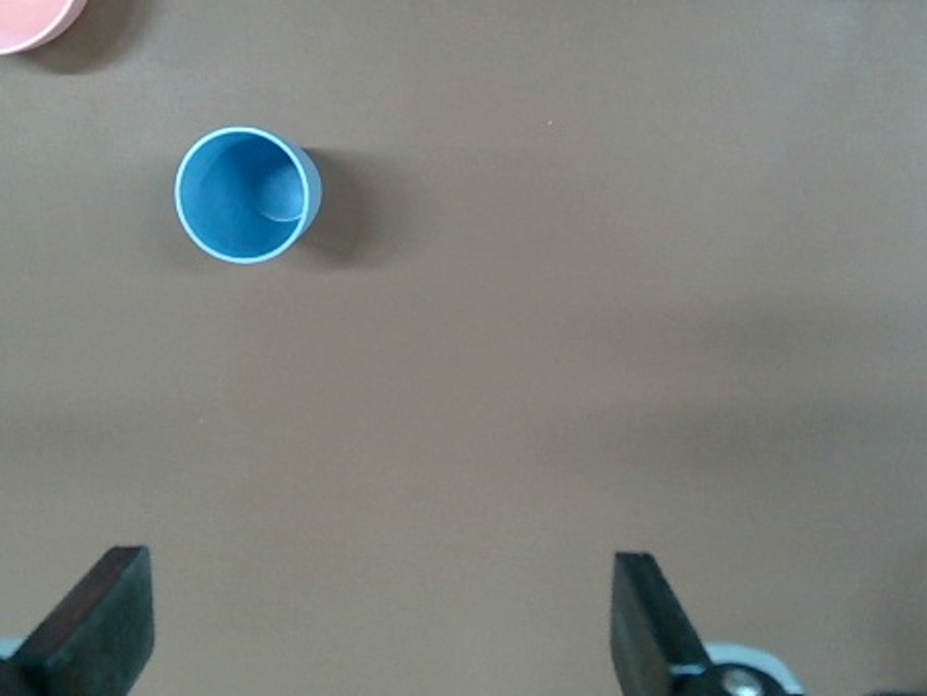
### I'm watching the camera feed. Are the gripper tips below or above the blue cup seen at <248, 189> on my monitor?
In the photo, the gripper tips are below the blue cup seen at <248, 189>.

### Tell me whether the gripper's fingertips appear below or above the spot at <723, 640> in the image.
In the image, the gripper's fingertips are above the spot at <723, 640>.

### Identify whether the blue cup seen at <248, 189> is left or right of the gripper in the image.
Looks like left.

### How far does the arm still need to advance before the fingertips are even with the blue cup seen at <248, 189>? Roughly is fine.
I'd say 40 centimeters.

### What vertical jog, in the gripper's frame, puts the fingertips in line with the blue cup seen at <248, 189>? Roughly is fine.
Go 8 centimeters up.

